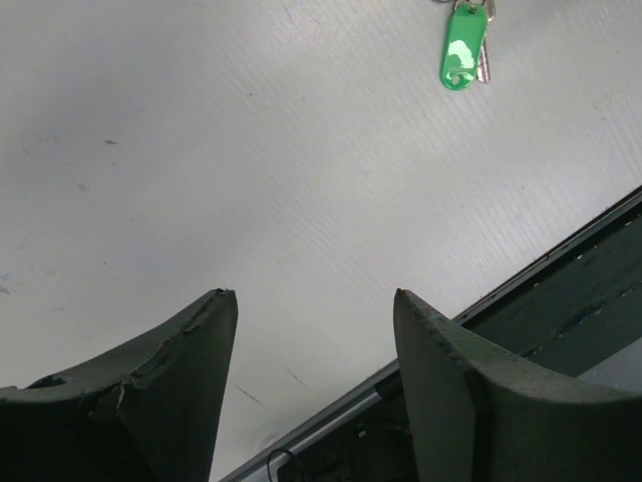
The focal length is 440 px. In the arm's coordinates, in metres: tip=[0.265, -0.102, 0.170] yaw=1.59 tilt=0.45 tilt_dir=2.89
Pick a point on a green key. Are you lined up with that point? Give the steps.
Green key: at (463, 49)
Spot straight below the gripper: (286, 173)
Gap right in the image ≈ 0.106 m
Gap up in the image ≈ 0.074 m
Image right, in the arm's axes = (cos(yaw), sin(yaw)) = (cos(1.59), sin(1.59)) = (-0.019, 1.000)
Image up, in the arm's axes = (-sin(yaw), cos(yaw)) = (-1.000, -0.019)
Move = gap right × image right + gap up × image up = 0.106 × (-0.019, 1.000) + 0.074 × (-1.000, -0.019) = (-0.076, 0.105) m
Target = tip + move = (0.265, -0.102) + (-0.076, 0.105) = (0.189, 0.003) m
Distance to move = √((-0.076)² + 0.105²) = 0.130 m
Lined up (within 0.02 m)? 0.130 ≥ 0.02, so no
